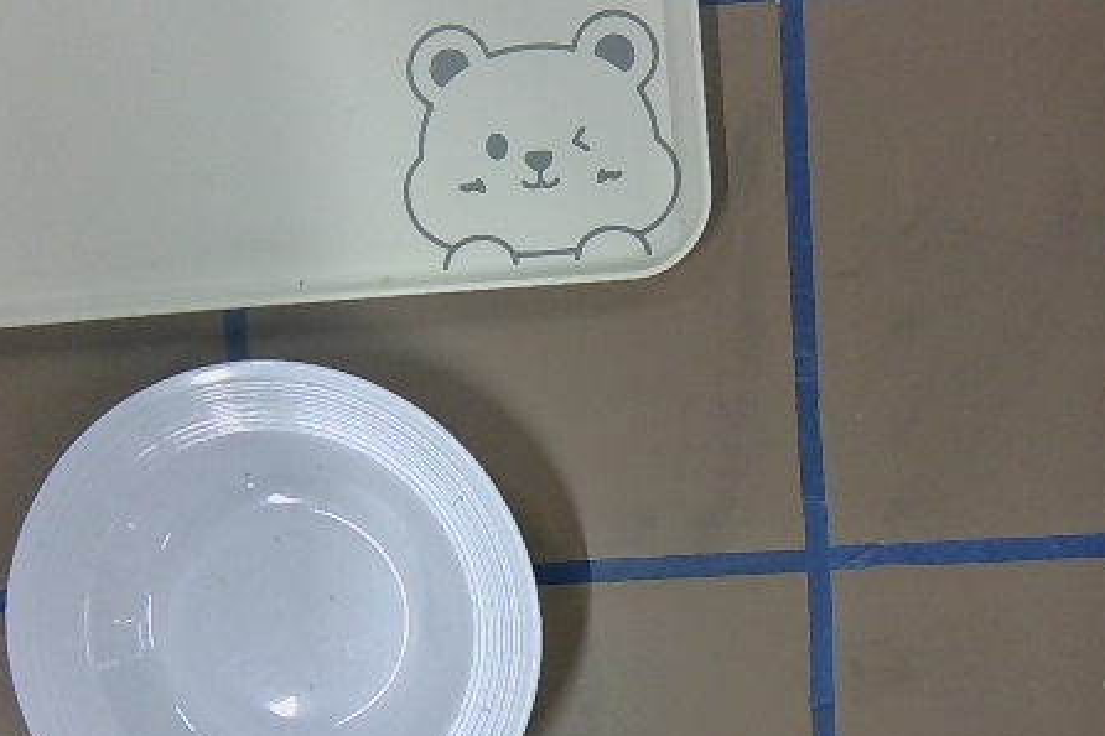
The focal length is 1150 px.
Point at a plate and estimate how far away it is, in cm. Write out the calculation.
Location: (273, 608)
Opposite edges: (8, 629), (538, 629)
Span in pixels = 538 - 8 = 530 px
Real span: about 22.3 cm
Depth = focal length * real span / span in pixels = 1150 * 22.3 / 530 = 48.4 cm
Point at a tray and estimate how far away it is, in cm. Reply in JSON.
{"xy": [167, 95], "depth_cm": 49.2}
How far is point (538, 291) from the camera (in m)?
0.492
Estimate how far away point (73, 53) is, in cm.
49.2
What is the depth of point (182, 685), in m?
0.500
